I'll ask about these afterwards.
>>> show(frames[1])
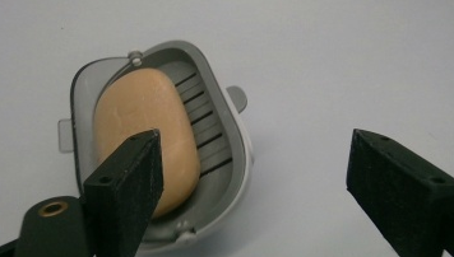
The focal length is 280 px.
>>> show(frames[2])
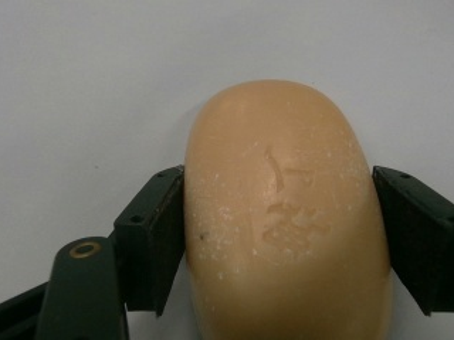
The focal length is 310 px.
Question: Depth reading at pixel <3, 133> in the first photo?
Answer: ~199 mm

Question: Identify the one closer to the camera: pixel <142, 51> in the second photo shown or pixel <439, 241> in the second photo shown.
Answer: pixel <439, 241> in the second photo shown

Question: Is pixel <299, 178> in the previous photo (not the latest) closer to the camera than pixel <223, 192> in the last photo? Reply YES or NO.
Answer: NO

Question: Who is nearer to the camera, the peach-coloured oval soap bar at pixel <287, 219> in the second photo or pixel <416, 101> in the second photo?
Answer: the peach-coloured oval soap bar at pixel <287, 219> in the second photo

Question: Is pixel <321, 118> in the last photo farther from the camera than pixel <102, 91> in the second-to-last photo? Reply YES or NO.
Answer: NO

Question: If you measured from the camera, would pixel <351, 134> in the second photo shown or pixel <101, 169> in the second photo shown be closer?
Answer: pixel <351, 134> in the second photo shown

